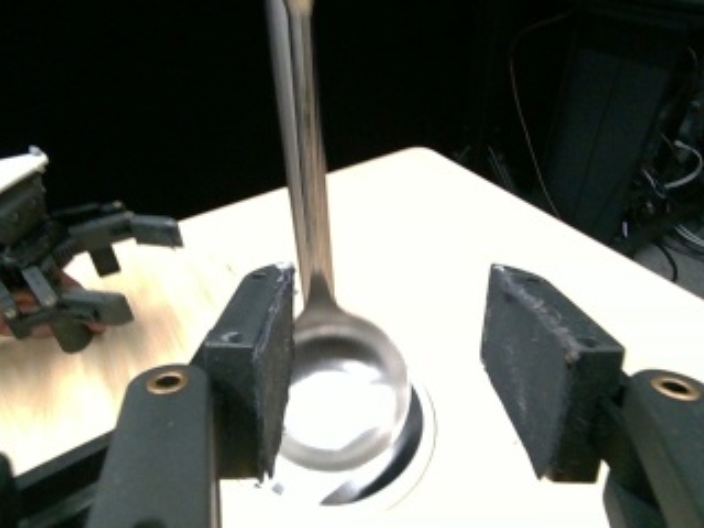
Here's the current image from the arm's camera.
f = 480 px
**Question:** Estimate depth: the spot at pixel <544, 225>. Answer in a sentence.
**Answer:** The distance between the camera and the spot at pixel <544, 225> comes out to 20.4in.

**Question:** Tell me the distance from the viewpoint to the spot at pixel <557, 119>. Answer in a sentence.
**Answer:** In camera coordinates, the spot at pixel <557, 119> has a depth of 51.7in.

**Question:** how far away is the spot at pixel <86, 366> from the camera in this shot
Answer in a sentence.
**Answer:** In camera coordinates, the spot at pixel <86, 366> has a depth of 15.3in.

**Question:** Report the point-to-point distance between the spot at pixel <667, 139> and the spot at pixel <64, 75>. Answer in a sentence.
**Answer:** distance from the spot at pixel <667, 139> to the spot at pixel <64, 75> is roughly 59.2in

